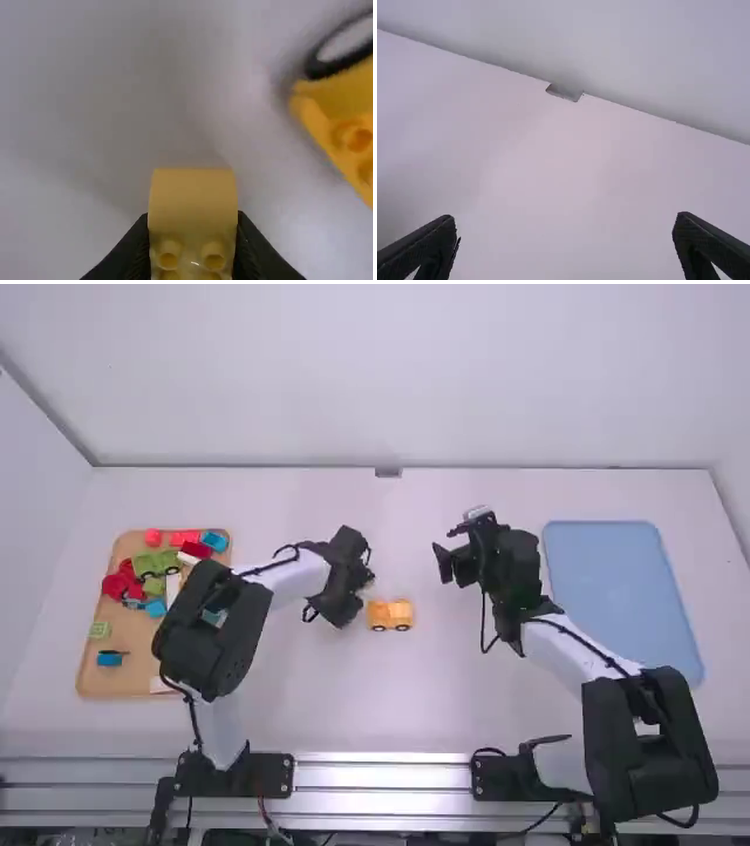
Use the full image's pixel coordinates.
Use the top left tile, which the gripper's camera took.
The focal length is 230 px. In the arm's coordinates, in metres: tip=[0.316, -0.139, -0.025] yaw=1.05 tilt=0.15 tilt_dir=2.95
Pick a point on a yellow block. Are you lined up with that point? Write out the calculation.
Yellow block: at (193, 201)
Where the gripper would land: (192, 224)
Error right in the image ≈ 0.000 m
Error up in the image ≈ 0.017 m
Image right, in the arm's axes = (cos(yaw), sin(yaw)) = (cos(1.05), sin(1.05)) = (0.498, 0.867)
Image up, in the arm's axes = (-sin(yaw), cos(yaw)) = (-0.867, 0.498)
Move = error right × image right + error up × image up = 0.000 × (0.498, 0.867) + 0.017 × (-0.867, 0.498) = (-0.015, 0.008) m
Target = tip + move = (0.316, -0.139) + (-0.015, 0.008) = (0.301, -0.131) m
Length of the move = √((-0.015)² + 0.008²) = 0.017 m
Lined up (within 0.02 m)? 0.017 < 0.02, so yes
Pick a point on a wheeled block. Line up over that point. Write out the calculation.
Wheeled block: at (344, 125)
Where the gripper would land: (192, 224)
Error right in the image ≈ 0.045 m
Error up in the image ≈ 0.046 m
Image right, in the arm's axes = (cos(yaw), sin(yaw)) = (cos(1.05), sin(1.05)) = (0.498, 0.867)
Image up, in the arm's axes = (-sin(yaw), cos(yaw)) = (-0.867, 0.498)
Move = error right × image right + error up × image up = 0.045 × (0.498, 0.867) + 0.046 × (-0.867, 0.498) = (-0.017, 0.062) m
Target = tip + move = (0.316, -0.139) + (-0.017, 0.062) = (0.299, -0.077) m
Length of the move = √((-0.017)² + 0.062²) = 0.064 m
Already lined up (within 0.02 m)? 0.064 ≥ 0.02, so no
